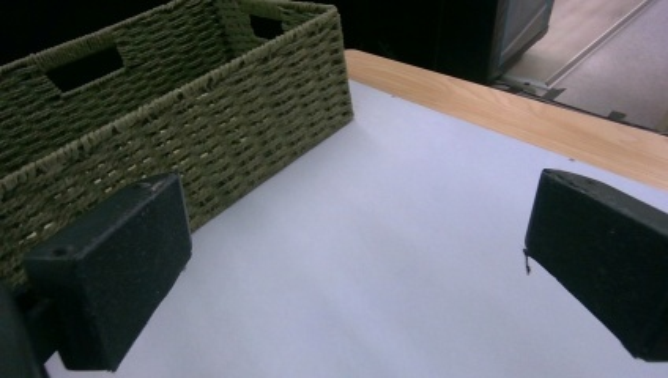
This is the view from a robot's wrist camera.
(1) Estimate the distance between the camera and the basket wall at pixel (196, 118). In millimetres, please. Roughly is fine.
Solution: 265
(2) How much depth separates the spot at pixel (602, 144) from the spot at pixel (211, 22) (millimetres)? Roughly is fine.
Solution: 153
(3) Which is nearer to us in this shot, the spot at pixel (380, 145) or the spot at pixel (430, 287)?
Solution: spot at pixel (430, 287)
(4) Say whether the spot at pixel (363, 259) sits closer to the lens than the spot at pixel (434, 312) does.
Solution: no
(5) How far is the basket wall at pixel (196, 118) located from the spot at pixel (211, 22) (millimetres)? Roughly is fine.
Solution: 285
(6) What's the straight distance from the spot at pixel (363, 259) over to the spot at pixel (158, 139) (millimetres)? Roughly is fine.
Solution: 176
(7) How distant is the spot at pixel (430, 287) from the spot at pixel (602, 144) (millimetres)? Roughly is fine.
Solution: 239
